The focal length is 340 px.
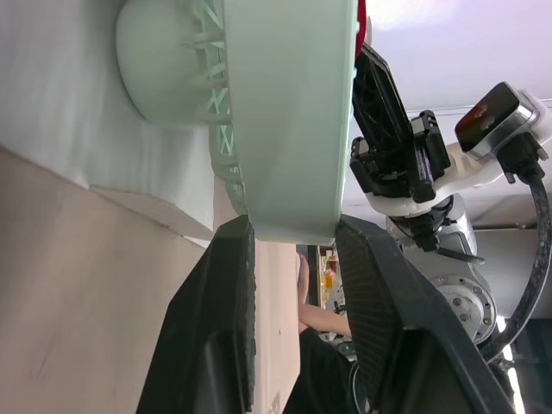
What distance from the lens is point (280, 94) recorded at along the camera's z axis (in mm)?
71

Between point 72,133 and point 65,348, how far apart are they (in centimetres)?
6.4

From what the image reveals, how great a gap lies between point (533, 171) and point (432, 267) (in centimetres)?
10.9

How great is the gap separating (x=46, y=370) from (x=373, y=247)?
0.095 metres

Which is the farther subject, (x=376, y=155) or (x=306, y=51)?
(x=376, y=155)

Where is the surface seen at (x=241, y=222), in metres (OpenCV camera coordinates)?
(-0.009, 0.004, 0.089)

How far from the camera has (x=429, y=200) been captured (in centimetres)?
22.3

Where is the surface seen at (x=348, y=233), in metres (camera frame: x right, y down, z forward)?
(0.018, 0.007, 0.085)

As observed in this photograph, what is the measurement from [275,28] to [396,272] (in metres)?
0.054

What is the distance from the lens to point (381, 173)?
25.4cm

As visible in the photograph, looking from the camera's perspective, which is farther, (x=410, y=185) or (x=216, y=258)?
(x=410, y=185)

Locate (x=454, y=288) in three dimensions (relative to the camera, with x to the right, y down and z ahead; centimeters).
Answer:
(13.6, 6.3, 25.7)

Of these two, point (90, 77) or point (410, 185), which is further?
point (410, 185)

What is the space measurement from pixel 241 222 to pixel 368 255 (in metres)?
0.035

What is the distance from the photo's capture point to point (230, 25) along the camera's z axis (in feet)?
0.221

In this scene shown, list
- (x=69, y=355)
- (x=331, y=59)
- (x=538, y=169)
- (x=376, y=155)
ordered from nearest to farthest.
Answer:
1. (x=331, y=59)
2. (x=69, y=355)
3. (x=538, y=169)
4. (x=376, y=155)

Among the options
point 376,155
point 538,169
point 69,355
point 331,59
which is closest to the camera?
point 331,59

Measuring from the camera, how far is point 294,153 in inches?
3.01

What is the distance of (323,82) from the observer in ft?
0.228

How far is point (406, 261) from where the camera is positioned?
7.0 centimetres

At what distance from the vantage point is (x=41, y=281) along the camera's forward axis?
0.307ft

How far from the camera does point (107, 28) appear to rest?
11.5 cm

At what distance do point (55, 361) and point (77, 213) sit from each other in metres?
0.044
